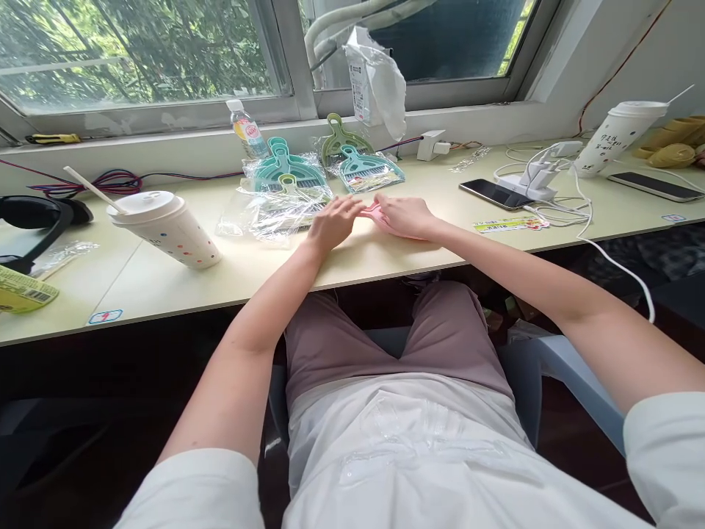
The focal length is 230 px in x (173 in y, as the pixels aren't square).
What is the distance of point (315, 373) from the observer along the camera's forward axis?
0.43m

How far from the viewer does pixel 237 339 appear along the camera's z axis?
0.26 metres

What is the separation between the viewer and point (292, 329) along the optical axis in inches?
20.99

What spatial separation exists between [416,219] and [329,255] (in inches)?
6.14

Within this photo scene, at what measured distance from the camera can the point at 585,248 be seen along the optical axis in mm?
881

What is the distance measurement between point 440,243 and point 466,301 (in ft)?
1.17

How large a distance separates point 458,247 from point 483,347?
1.030ft

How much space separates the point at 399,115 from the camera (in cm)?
59.5

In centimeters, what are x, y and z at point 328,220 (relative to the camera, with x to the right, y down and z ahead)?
(-3.7, -9.0, 36.5)

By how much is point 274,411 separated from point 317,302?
11.34 inches

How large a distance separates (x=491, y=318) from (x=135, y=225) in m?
1.17

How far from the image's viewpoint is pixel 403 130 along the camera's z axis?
2.056ft

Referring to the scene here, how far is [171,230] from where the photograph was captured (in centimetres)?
32.9

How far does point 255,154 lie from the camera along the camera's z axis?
0.61 meters

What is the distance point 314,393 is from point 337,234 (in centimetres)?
35.4

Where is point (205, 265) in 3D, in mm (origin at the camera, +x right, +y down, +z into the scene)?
(-252, 1, 406)

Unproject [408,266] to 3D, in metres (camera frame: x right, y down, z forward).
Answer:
(0.099, 0.004, 0.405)

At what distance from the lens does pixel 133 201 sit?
316 mm
